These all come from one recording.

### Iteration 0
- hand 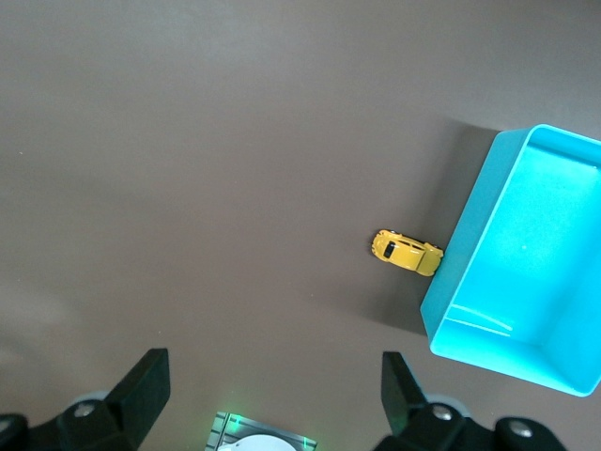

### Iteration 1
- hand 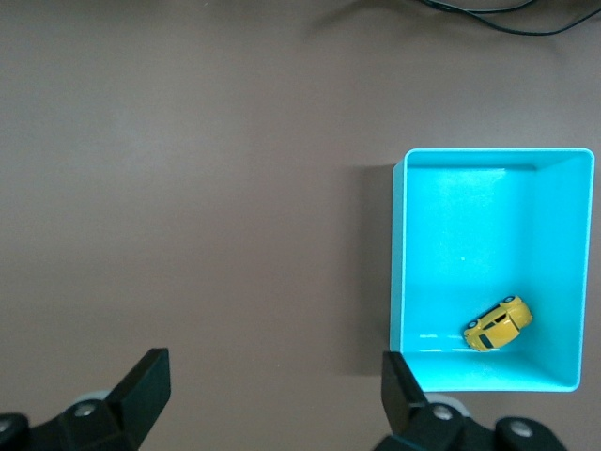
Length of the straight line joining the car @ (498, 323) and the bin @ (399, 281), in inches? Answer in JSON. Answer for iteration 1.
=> {"result_in": 7.3}
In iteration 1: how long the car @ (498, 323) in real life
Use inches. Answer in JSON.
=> {"result_in": 4.1}
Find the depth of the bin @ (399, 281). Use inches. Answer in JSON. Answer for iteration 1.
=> {"result_in": 19.6}
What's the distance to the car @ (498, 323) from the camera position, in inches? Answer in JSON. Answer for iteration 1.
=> {"result_in": 21.5}
